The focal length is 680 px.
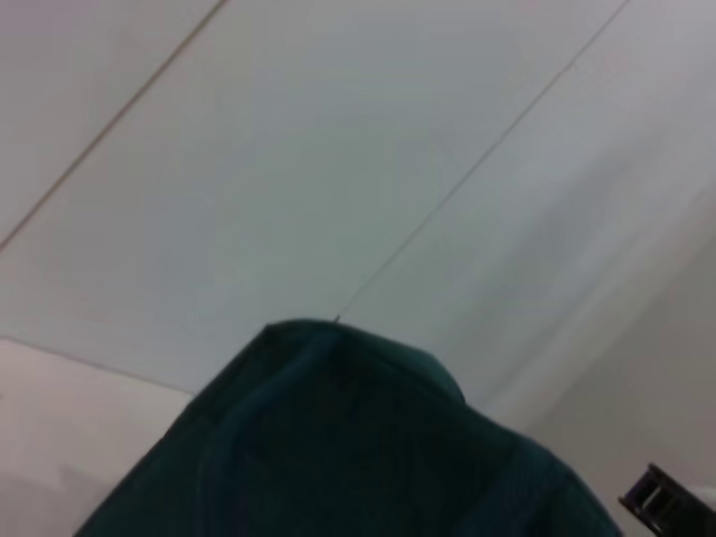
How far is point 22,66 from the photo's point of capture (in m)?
0.36

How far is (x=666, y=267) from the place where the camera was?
4.960 feet

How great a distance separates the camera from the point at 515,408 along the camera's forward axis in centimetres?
138.1

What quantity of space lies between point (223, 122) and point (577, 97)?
0.48 m

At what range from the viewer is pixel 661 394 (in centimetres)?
156.9

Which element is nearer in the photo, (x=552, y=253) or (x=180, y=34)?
(x=180, y=34)

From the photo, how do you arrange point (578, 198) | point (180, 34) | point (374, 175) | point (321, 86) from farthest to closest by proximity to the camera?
point (578, 198), point (374, 175), point (321, 86), point (180, 34)

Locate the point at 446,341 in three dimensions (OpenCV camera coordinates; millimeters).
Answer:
(135, 98, 954)

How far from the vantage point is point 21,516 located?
1.106 ft

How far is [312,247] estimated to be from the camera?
623 mm

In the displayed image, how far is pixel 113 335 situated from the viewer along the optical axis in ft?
1.72

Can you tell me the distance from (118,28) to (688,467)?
5.030 ft

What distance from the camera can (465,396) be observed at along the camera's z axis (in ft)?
3.75

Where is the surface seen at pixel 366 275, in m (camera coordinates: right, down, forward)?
(0.016, 0.004, 0.713)

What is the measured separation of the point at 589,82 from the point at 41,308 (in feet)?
2.04

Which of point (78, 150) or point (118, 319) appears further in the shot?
point (118, 319)

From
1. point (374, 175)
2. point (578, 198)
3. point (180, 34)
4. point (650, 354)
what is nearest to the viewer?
point (180, 34)

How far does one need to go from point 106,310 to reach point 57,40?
0.675ft

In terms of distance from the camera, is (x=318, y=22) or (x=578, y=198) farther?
(x=578, y=198)

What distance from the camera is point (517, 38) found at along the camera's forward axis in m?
0.64

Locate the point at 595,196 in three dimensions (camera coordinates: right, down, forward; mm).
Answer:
(355, -110, 996)

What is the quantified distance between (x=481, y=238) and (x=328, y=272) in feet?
0.84

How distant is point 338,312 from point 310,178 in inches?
7.76
